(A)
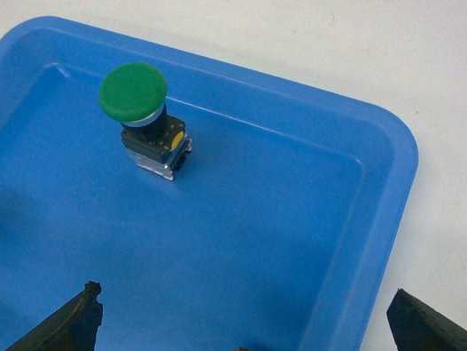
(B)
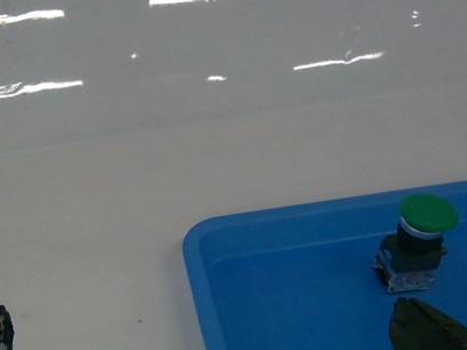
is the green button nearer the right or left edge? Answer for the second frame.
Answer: right
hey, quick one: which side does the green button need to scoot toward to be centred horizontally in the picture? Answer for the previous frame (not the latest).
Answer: right
